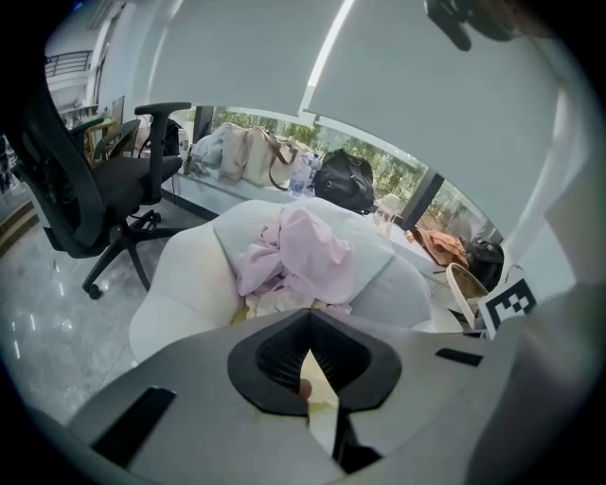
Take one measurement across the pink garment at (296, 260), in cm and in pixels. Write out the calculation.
Actual size ≈ 22.9 cm
Opposite edges: (294, 290), (301, 208)
Size in the image = √((301 − 294)² + (290 − 208)²) = 82 px
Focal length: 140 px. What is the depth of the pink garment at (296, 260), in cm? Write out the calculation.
Distance = focal length × actual size / size in the image = 140 × 22.9 / 82 = 39.1 cm
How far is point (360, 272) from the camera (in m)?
0.48
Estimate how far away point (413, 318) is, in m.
0.38
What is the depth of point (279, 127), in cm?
92.5
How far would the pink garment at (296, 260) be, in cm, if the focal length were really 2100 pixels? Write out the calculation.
Distance = focal length × actual size / size in the image = 2100 × 22.9 / 82 = 586.5 cm
